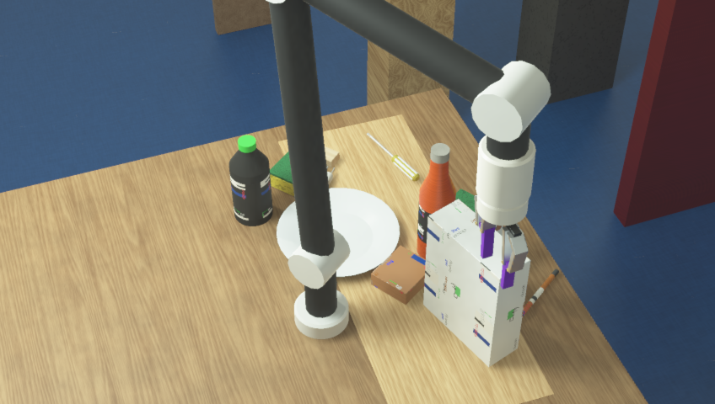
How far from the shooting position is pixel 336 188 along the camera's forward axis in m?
2.076

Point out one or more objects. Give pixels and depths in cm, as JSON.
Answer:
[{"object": "pen", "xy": [540, 291], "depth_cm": 191.8}]

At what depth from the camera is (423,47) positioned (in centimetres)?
136.5

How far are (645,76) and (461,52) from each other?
1.723 metres

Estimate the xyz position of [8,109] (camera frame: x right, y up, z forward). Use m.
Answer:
(-1.098, 0.291, 3.669)

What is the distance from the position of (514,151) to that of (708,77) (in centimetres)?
175.9

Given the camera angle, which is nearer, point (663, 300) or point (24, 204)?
point (24, 204)

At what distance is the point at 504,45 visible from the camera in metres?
3.895

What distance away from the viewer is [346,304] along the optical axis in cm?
186.9

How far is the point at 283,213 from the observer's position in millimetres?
2032

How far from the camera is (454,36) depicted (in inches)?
154.67

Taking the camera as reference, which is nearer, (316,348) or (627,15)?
(316,348)

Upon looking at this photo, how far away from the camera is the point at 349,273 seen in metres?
1.935

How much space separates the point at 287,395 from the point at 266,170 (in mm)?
398

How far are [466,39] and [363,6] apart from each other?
2.575 m

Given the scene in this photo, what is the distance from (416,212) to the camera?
81.13 inches

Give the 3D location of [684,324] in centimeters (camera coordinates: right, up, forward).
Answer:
(85.4, -32.0, 304.3)

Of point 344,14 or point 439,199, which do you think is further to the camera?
point 439,199
